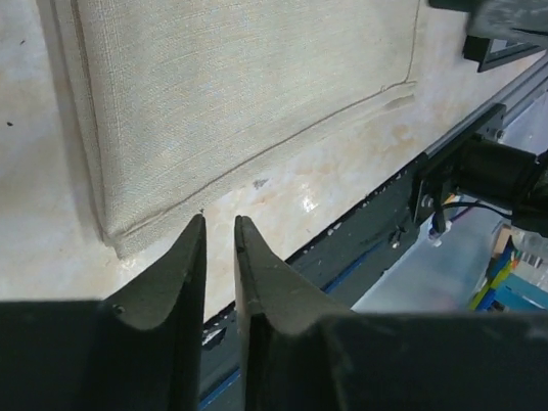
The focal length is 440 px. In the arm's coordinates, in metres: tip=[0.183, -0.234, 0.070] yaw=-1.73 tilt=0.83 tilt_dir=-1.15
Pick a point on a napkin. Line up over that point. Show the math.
Napkin: at (240, 57)
Spot straight below the gripper: (126, 170)
Offset right in the picture ≈ 0.064 m
Offset up in the picture ≈ 0.040 m
Picture right, in the arm's axes = (cos(yaw), sin(yaw)) = (cos(-1.73), sin(-1.73)) = (-0.159, -0.987)
Picture up, in the arm's axes = (-sin(yaw), cos(yaw)) = (0.987, -0.159)
Move = offset right × picture right + offset up × picture up = 0.064 × (-0.159, -0.987) + 0.040 × (0.987, -0.159) = (0.029, -0.070) m
New position = tip + move = (0.183, -0.234) + (0.029, -0.070) = (0.212, -0.304) m
Length of the move = √(0.029² + (-0.070)²) = 0.076 m
Lined up already (within 0.02 m)? 0.076 ≥ 0.02, so no
